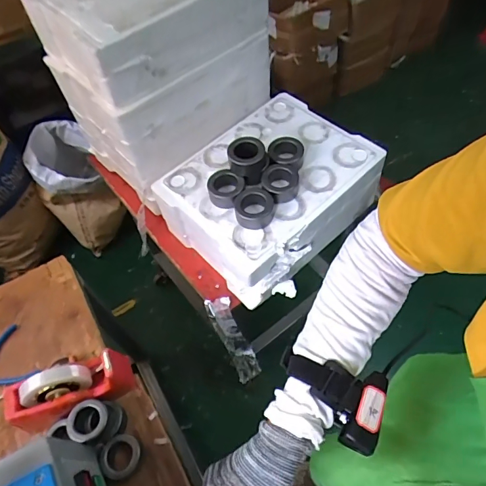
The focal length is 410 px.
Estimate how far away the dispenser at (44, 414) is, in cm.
73.2
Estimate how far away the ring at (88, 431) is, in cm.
69.7
